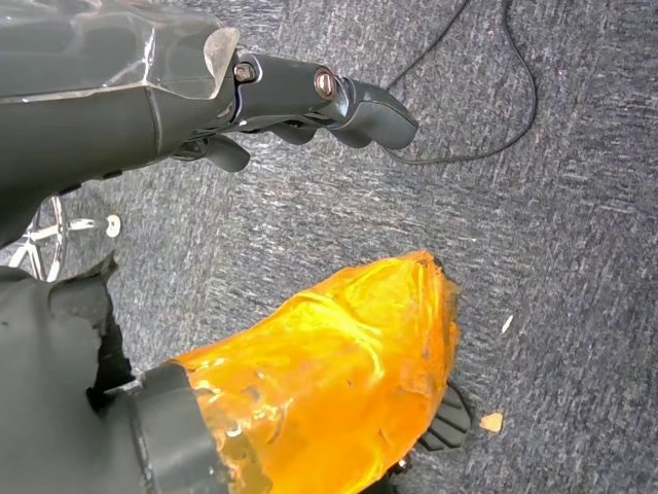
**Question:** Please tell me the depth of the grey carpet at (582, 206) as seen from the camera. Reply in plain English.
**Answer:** The grey carpet at (582, 206) sits 659 mm from the camera.

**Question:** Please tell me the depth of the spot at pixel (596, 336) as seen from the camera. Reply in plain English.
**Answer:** The spot at pixel (596, 336) sits 648 mm from the camera.

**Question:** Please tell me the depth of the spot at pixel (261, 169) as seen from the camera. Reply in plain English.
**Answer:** The spot at pixel (261, 169) sits 879 mm from the camera.

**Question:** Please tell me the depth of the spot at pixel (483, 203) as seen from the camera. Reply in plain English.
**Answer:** The spot at pixel (483, 203) sits 713 mm from the camera.

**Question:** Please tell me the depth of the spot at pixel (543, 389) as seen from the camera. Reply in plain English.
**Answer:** The spot at pixel (543, 389) sits 672 mm from the camera.

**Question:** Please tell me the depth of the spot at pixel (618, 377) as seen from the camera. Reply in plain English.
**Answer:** The spot at pixel (618, 377) sits 636 mm from the camera.

